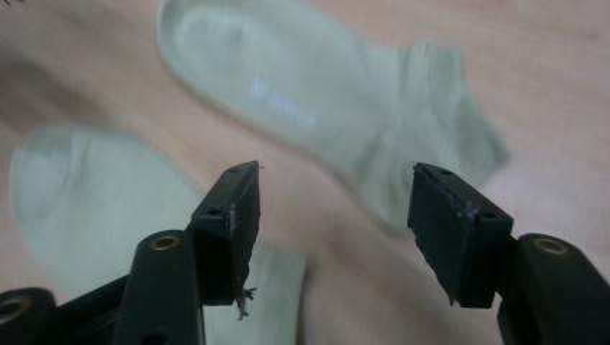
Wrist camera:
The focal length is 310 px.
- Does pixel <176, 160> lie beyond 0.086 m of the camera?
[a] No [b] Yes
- b
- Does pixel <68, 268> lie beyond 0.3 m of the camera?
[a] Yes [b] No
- b
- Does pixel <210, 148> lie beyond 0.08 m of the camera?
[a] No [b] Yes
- b
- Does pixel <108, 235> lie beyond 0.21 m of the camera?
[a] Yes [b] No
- b
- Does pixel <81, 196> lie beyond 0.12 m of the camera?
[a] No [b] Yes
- b
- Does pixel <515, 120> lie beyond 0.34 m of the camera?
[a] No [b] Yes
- a
